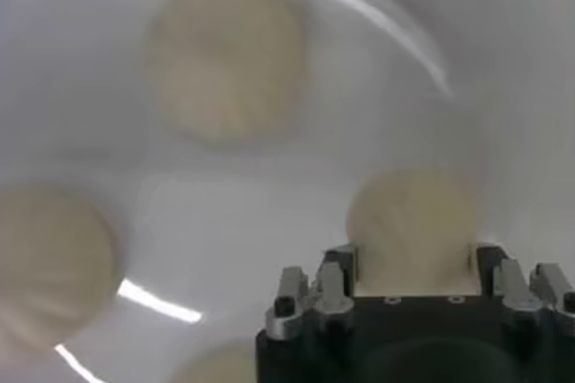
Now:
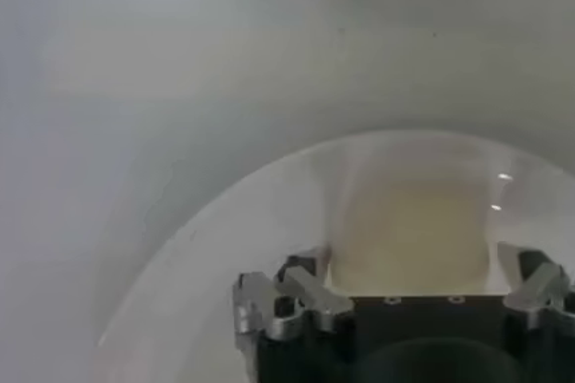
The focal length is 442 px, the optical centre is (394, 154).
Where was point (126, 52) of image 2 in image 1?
out of view
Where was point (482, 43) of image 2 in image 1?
out of view
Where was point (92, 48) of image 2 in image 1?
out of view
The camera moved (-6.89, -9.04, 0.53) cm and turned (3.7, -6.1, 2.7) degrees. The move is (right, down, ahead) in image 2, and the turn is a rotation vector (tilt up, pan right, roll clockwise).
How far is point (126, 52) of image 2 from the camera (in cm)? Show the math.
Match in image 1: out of view, so can't triangulate
Depth ≈ 22.7 cm
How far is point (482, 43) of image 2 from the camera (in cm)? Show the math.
Match in image 1: out of view, so can't triangulate
Depth ≈ 25.0 cm
